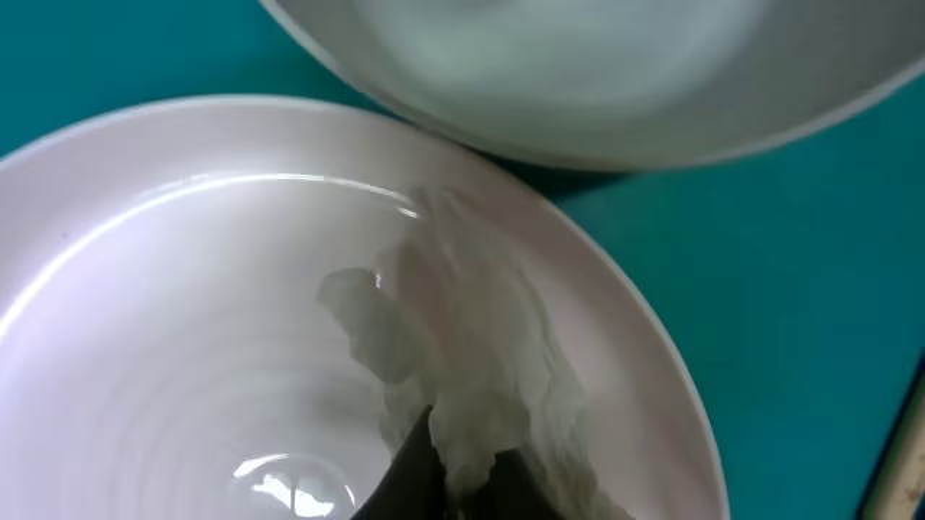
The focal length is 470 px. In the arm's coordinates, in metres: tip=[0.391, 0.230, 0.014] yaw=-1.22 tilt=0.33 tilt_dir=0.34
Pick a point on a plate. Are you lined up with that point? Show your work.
Plate: pixel (188, 395)
Spot straight below the gripper: (457, 400)
Error right in the picture ≈ -0.063 m
Error up in the picture ≈ 0.001 m
Picture right, in the arm's axes = (cos(yaw), sin(yaw)) = (cos(-1.22), sin(-1.22)) = (0.344, -0.939)
Picture up, in the arm's axes = (-sin(yaw), cos(yaw)) = (0.939, 0.344)
Move = error right × picture right + error up × picture up = -0.063 × (0.344, -0.939) + 0.001 × (0.939, 0.344) = (-0.021, 0.060) m
Target = tip + move = (0.391, 0.230) + (-0.021, 0.060) = (0.370, 0.290) m
Length of the move = √((-0.021)² + 0.060²) = 0.064 m
Lined up (within 0.02 m)? 0.064 ≥ 0.02, so no
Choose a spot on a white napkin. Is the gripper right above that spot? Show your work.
White napkin: pixel (441, 317)
Spot straight below the gripper: (457, 400)
Error right in the picture ≈ -0.003 m
Error up in the picture ≈ 0.020 m
Picture right, in the arm's axes = (cos(yaw), sin(yaw)) = (cos(-1.22), sin(-1.22)) = (0.344, -0.939)
Picture up, in the arm's axes = (-sin(yaw), cos(yaw)) = (0.939, 0.344)
Move = error right × picture right + error up × picture up = -0.003 × (0.344, -0.939) + 0.020 × (0.939, 0.344) = (0.018, 0.010) m
Target = tip + move = (0.391, 0.230) + (0.018, 0.010) = (0.409, 0.240) m
Length of the move = √(0.018² + 0.010²) = 0.021 m
Lined up (within 0.02 m)? 0.021 ≥ 0.02, so no
